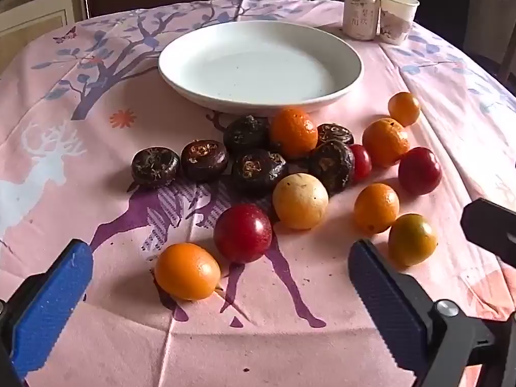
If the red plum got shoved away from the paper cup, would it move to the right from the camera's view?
No
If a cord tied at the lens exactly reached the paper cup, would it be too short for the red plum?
No
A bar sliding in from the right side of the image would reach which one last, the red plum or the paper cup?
The red plum
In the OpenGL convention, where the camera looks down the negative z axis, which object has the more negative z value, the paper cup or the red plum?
The paper cup
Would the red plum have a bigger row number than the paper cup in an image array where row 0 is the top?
Yes
